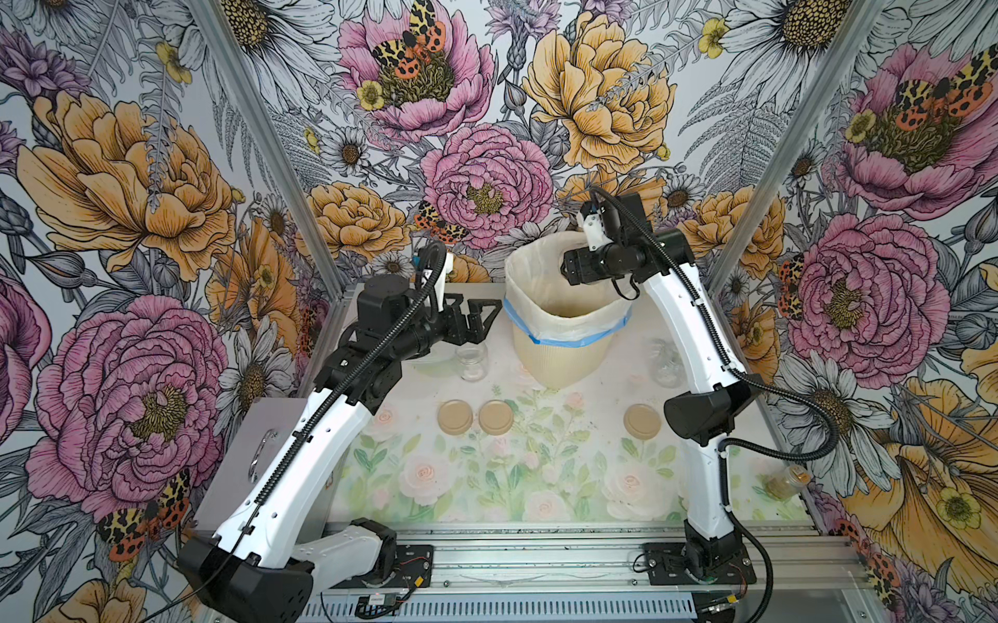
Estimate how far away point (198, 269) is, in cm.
71.6
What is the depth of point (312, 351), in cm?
113.0
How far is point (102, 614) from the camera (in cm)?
54.7
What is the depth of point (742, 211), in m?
1.075
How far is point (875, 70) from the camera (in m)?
0.727
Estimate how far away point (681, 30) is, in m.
0.769
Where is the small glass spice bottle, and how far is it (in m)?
(786, 481), 0.789 m
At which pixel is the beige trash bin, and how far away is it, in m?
(550, 365), 0.849 m
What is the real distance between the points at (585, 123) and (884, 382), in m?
0.778
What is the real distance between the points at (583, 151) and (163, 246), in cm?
84.9
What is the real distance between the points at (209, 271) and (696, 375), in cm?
86.7
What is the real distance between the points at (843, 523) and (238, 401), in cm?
126.1
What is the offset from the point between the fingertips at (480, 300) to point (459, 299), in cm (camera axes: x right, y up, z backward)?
-3.9, 0.3, -2.5
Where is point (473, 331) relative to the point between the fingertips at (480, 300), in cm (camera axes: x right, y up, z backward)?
-0.4, -5.1, 8.5
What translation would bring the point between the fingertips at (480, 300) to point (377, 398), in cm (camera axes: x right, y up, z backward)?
-11.7, -13.5, 18.6
